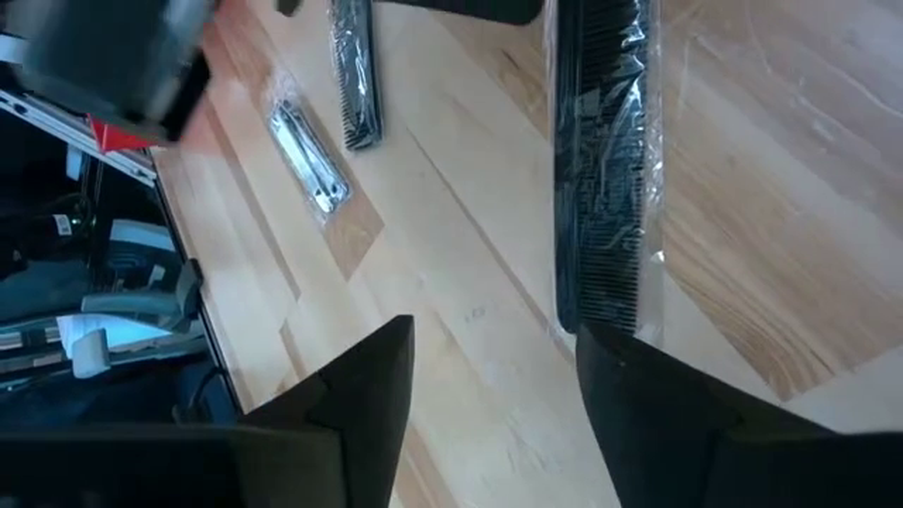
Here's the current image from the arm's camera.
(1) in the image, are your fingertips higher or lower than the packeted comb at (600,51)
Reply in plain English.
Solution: The fingertips are lower in the image.
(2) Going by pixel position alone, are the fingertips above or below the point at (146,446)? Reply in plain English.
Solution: In the picture, the fingertips are above the point at (146,446).
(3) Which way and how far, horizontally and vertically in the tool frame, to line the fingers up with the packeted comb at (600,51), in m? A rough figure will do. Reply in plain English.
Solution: The alignment correction needed for the packeted comb at (600,51) in the end effector's frame is 0.04 m to the right and 0.07 m up.
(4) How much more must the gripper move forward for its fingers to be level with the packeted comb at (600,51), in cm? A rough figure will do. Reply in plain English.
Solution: The axial distance from the jaws to the packeted comb at (600,51) is 6 cm.
